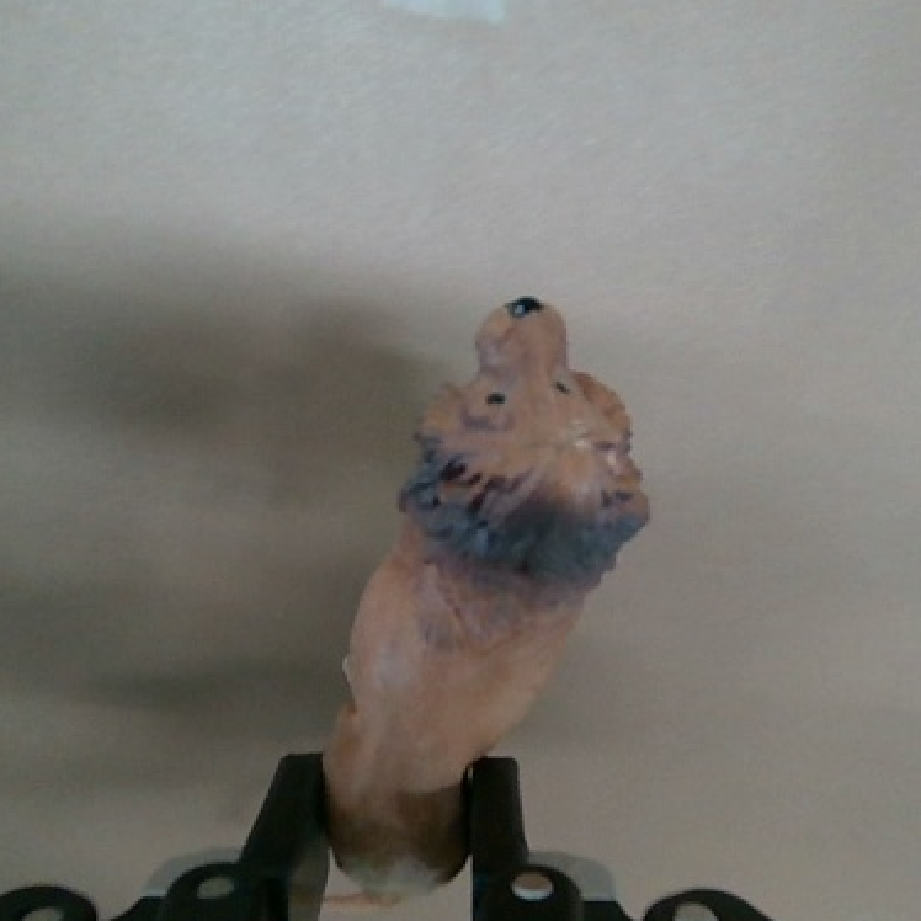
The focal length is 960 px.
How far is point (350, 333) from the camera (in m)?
0.208
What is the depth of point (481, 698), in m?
0.137
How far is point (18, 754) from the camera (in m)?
0.224
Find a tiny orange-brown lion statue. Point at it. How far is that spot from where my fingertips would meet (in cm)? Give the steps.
Where the fingertips would meet: pixel (396, 814), depth ≈ 16.4 cm
Tiny orange-brown lion statue: pixel (523, 503), depth ≈ 11.5 cm
Forward = object depth − fingertip depth = 11.5 − 16.4 = -4.9 cm
Right of the fingertips ≈ 1.8 cm
Down from the fingertips ≈ -5.6 cm
Straight-line distance = √(forward² + right² + down²) = √((-4.9)² + 1.8² + (-5.6)²) = 7.7 cm
